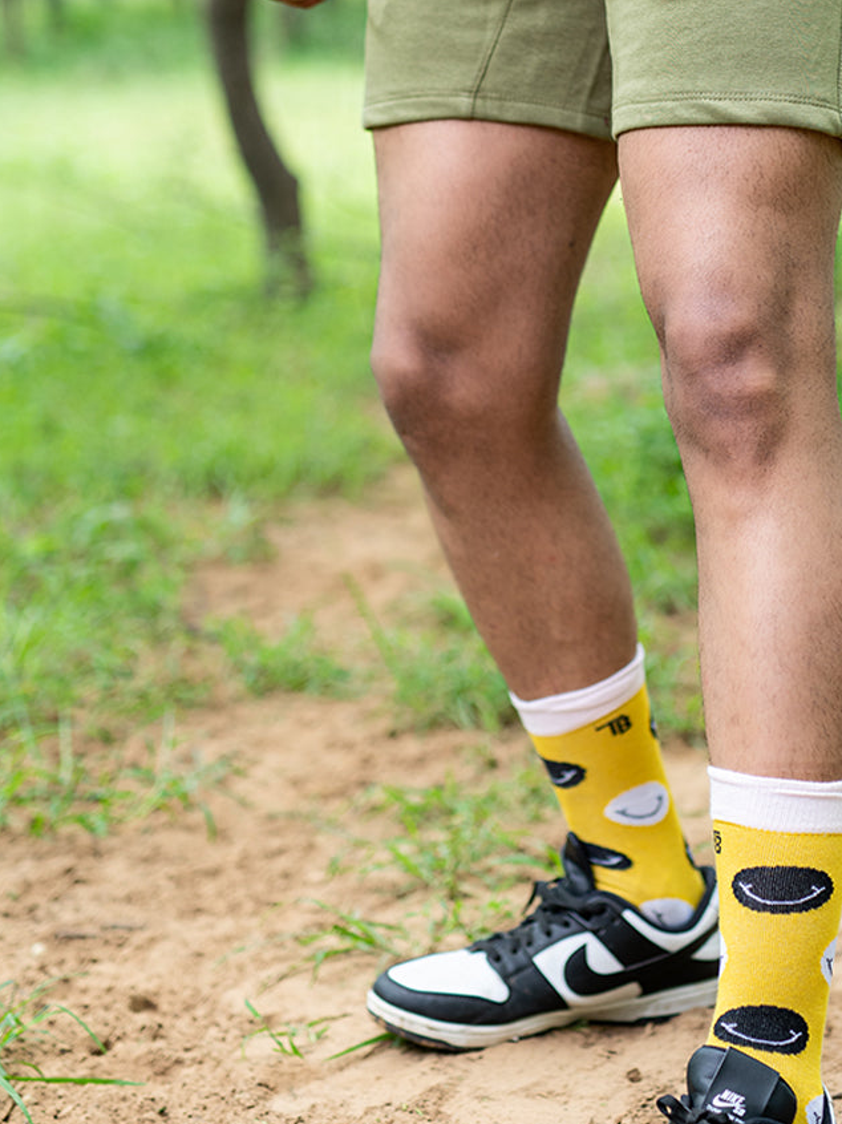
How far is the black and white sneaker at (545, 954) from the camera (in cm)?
165.6
